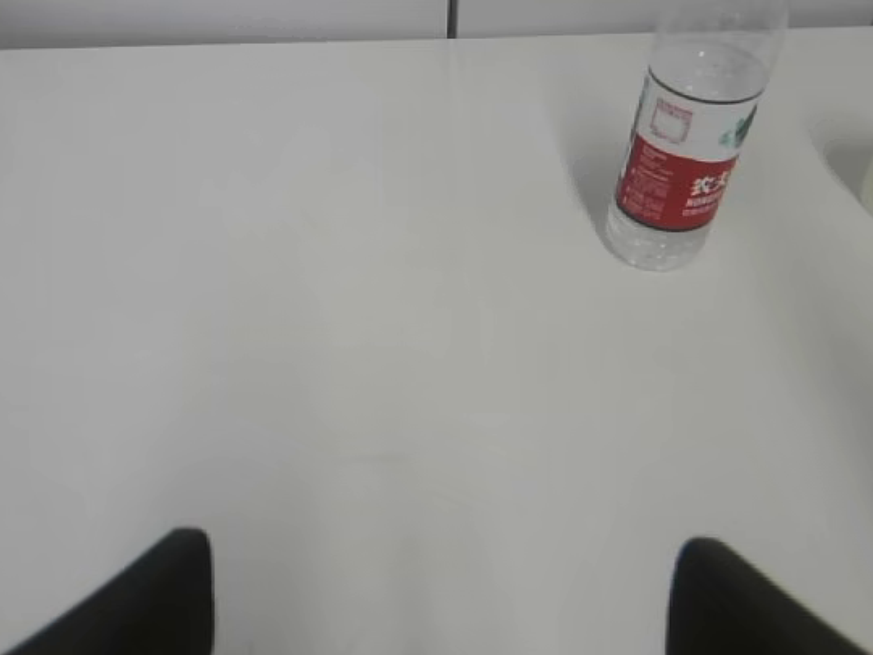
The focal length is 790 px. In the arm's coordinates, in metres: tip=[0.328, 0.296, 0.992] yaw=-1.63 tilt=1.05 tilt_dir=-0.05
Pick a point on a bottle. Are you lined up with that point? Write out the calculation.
Bottle: at (686, 154)
Spot straight below the gripper: below the picture
Offset right in the picture ≈ 0.125 m
Offset up in the picture ≈ 0.301 m
Picture right, in the arm's axes = (cos(yaw), sin(yaw)) = (cos(-1.63), sin(-1.63)) = (-0.059, -0.998)
Picture up, in the arm's axes = (-sin(yaw), cos(yaw)) = (0.998, -0.059)
Move = offset right · picture right + offset up · picture up = 0.125 · (-0.059, -0.998) + 0.301 · (0.998, -0.059) = (0.293, -0.143) m
New position = tip + move = (0.328, 0.296) + (0.293, -0.143) = (0.621, 0.153) m
Distance to move = √(0.293² + (-0.143)²) = 0.326 m
Lined up (within 0.02 m)? 0.326 ≥ 0.02, so no
